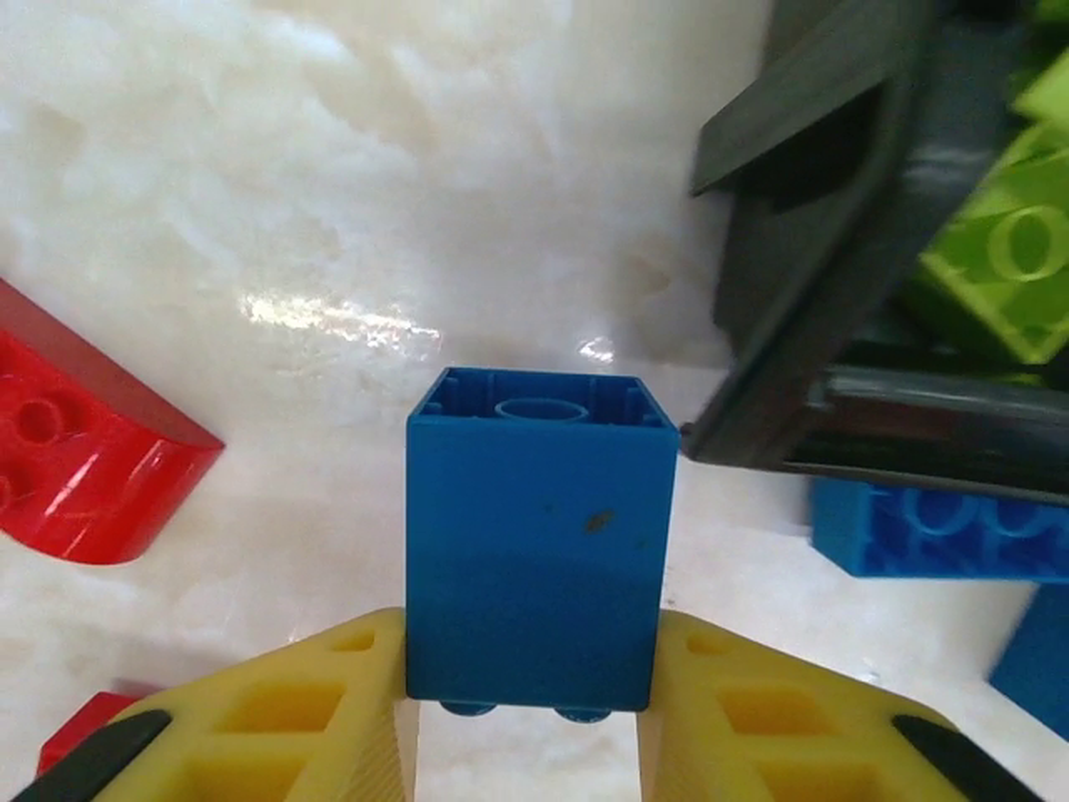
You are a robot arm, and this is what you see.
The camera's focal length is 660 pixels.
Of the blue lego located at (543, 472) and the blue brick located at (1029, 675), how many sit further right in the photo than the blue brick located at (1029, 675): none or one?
None.
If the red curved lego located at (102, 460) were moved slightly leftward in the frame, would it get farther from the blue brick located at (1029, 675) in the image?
Yes.
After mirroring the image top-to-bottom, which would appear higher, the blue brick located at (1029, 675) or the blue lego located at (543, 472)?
The blue brick.
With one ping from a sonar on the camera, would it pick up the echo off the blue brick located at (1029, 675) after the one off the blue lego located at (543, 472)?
Yes.
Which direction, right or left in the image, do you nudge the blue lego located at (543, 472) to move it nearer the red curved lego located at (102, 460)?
Left.
